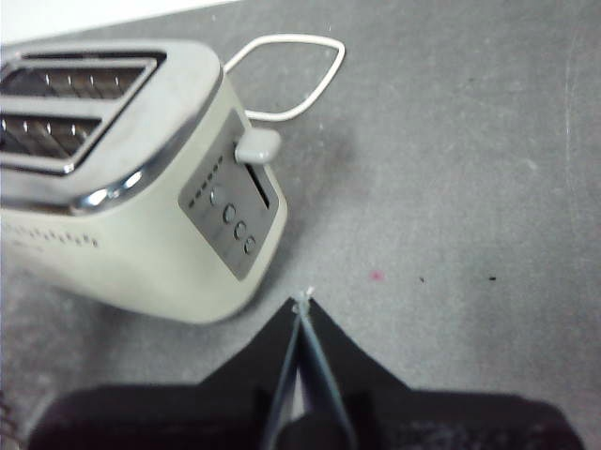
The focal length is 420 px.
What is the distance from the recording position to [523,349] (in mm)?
301

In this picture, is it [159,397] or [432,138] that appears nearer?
[159,397]

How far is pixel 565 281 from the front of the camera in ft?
1.048

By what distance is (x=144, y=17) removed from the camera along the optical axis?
0.753m

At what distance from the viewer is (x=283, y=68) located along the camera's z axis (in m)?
0.564

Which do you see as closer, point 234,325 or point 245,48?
point 234,325

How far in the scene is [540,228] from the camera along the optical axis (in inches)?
13.70

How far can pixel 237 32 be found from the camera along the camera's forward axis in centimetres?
64.7

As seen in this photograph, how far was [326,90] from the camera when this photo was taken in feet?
1.695

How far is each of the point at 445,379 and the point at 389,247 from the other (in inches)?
4.62

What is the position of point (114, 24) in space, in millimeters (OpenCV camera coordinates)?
(-351, -361, 769)

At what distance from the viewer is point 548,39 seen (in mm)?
469

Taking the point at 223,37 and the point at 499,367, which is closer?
the point at 499,367

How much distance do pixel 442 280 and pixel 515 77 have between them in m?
0.254

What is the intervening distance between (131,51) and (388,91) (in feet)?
0.943

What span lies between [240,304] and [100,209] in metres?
0.147

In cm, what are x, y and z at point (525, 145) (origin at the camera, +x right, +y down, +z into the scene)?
(20.3, -7.3, 39.7)

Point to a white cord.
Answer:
[324,86]
